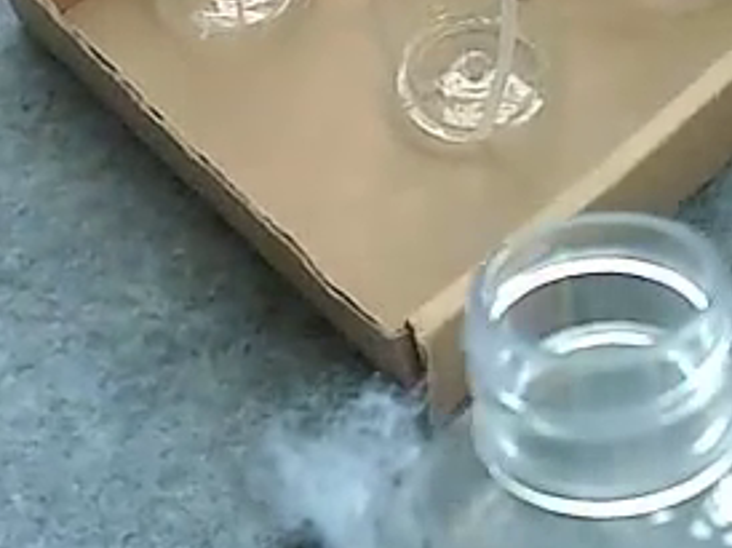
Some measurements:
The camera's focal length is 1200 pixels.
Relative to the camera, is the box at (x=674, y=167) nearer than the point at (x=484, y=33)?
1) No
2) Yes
2
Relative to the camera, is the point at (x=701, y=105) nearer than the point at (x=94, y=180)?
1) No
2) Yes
2
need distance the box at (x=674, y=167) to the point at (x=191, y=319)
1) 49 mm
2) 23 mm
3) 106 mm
3
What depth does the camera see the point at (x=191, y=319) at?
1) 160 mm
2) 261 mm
2
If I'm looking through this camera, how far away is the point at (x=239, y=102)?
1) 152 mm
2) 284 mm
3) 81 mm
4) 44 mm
2
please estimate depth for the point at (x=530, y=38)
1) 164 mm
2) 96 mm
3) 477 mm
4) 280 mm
4
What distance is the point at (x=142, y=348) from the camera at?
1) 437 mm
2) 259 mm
2
